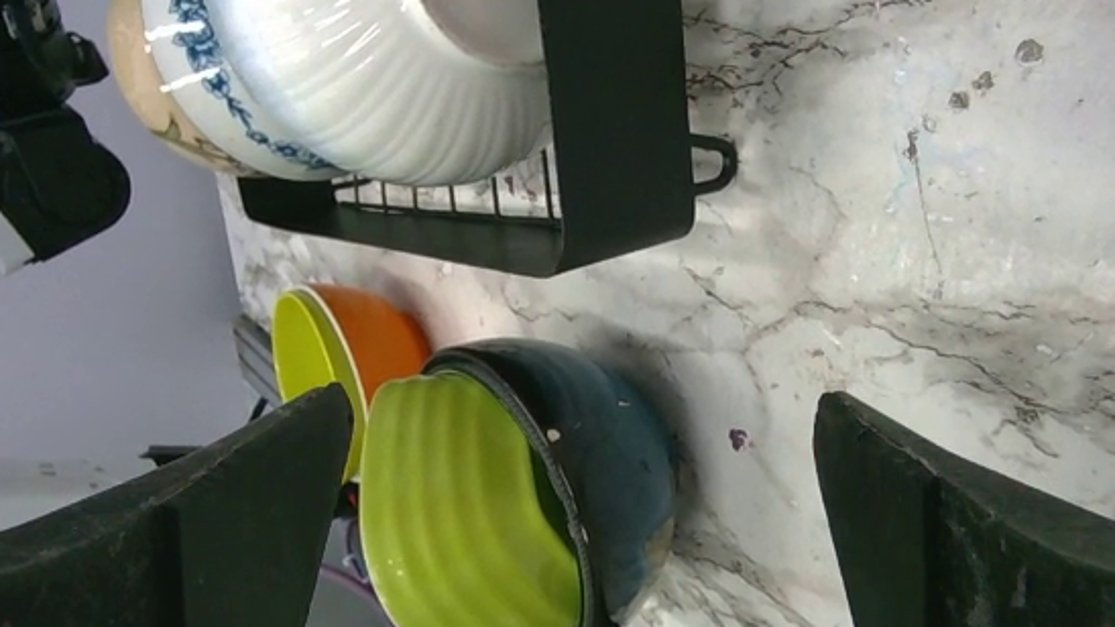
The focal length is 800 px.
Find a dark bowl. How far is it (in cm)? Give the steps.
Location: (605, 450)
Opposite edges: (520, 338), (636, 605)
Apparent span = √((636 − 520)² + (605 − 338)²) = 291 px
Real span ≈ 10.0 cm
Depth = focal length × real span ÷ apparent span = 800 × 10.0 ÷ 291 = 27.5 cm
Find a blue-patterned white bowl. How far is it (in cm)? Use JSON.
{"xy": [202, 80], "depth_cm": 27.2}
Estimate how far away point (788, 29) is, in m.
0.222
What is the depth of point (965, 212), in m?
0.196
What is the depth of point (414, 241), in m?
0.298
